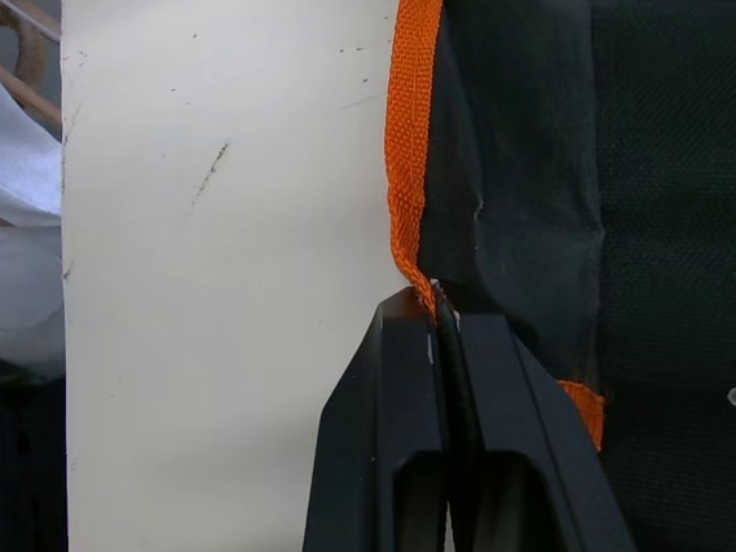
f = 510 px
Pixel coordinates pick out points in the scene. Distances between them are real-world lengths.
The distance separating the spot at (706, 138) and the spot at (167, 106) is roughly 12.8cm.
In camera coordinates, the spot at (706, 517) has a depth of 8.1cm.
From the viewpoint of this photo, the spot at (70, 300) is 12.2cm away.
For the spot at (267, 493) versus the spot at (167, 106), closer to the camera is the spot at (267, 493).
